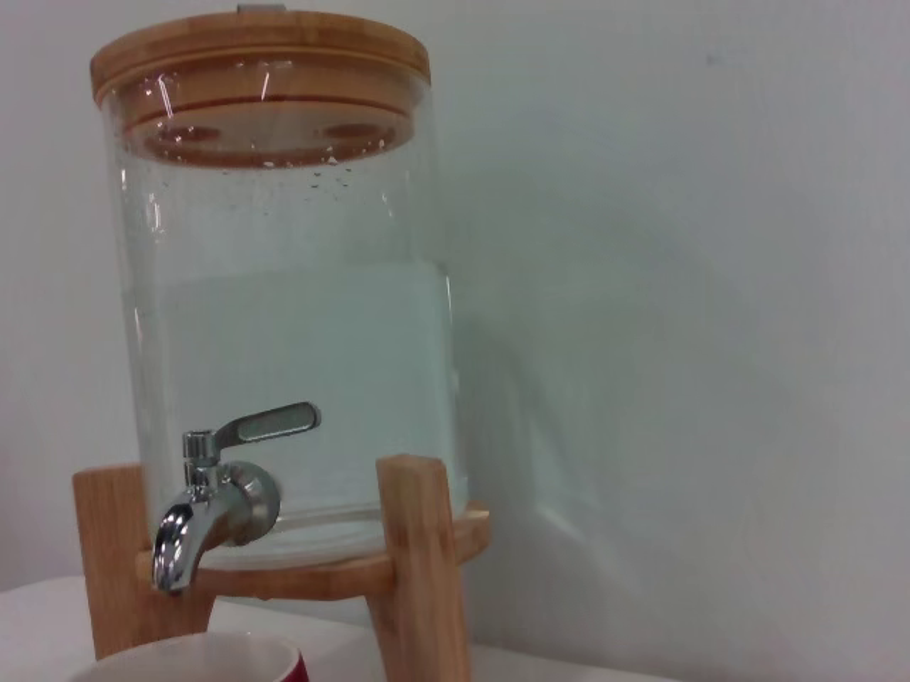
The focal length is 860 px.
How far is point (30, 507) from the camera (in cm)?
84.7
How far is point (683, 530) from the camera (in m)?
0.451
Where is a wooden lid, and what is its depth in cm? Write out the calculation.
Location: (250, 31)
Edges: (91, 60), (415, 39)
Size in pixels = sqrt((415 - 91)**2 + (60 - 39)**2) = 325 px
Physical size ~ 13.6 cm
Depth = focal length * physical size / size in pixels = 860 * 13.6 / 325 = 36.0 cm
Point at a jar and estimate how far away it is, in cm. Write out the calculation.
Location: (282, 240)
Edges: (124, 306), (444, 265)
Size in pixels = sqrt((444 - 124)**2 + (306 - 265)**2) = 323 px
Physical size ~ 14.1 cm
Depth = focal length * physical size / size in pixels = 860 * 14.1 / 323 = 37.5 cm
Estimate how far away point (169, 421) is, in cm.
35.9
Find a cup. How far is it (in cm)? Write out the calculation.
Location: (209, 657)
Edges: (108, 657), (300, 657)
Size in pixels = 300 - 108 = 192 px
Physical size ~ 7.3 cm
Depth = focal length * physical size / size in pixels = 860 * 7.3 / 192 = 32.7 cm
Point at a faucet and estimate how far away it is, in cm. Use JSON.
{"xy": [229, 505], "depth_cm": 33.1}
